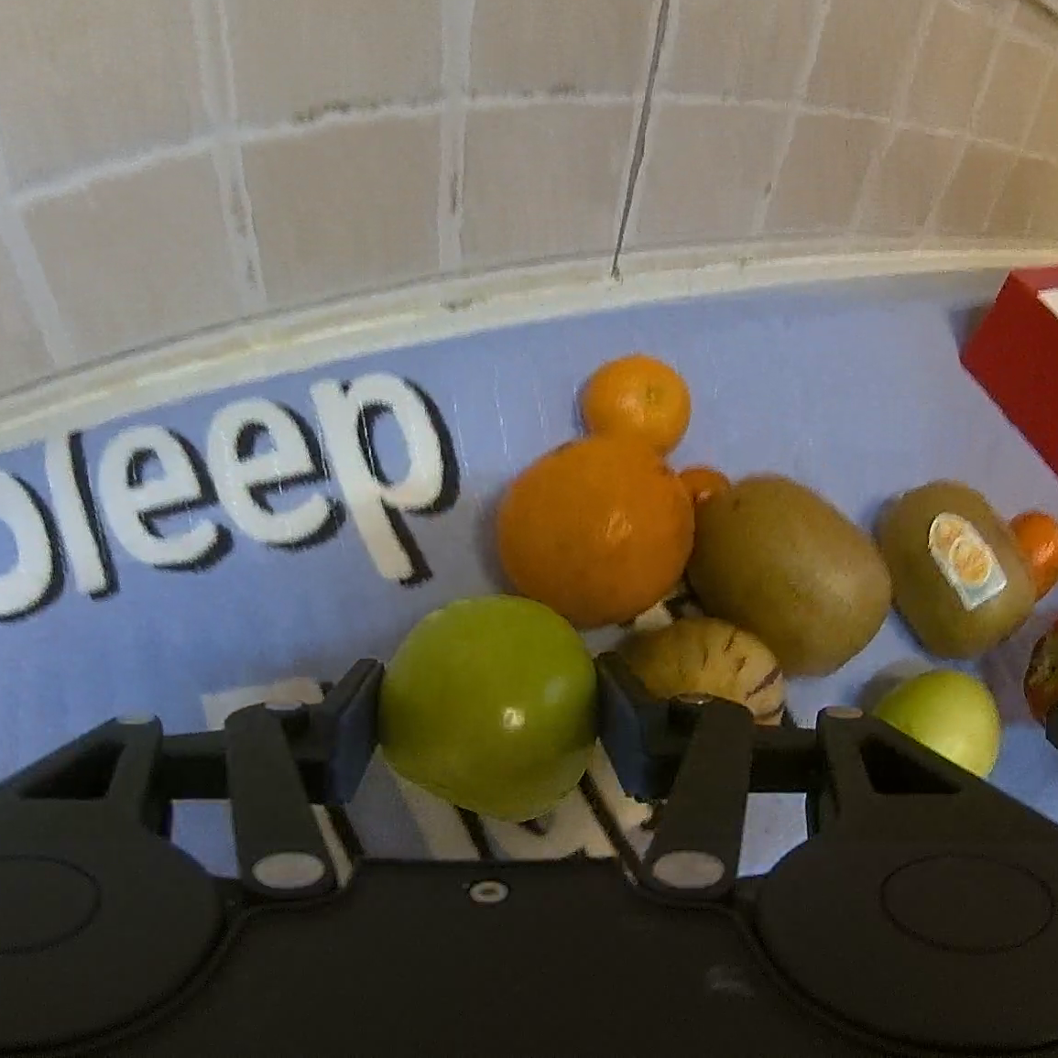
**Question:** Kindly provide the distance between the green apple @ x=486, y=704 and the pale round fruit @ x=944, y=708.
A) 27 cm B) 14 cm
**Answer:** B

